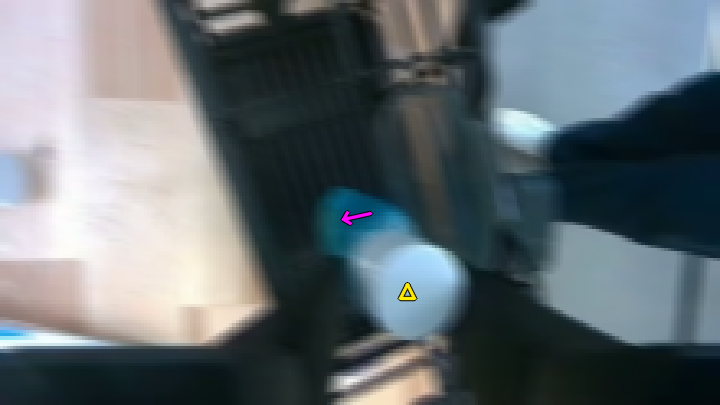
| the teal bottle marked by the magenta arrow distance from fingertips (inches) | 1 |
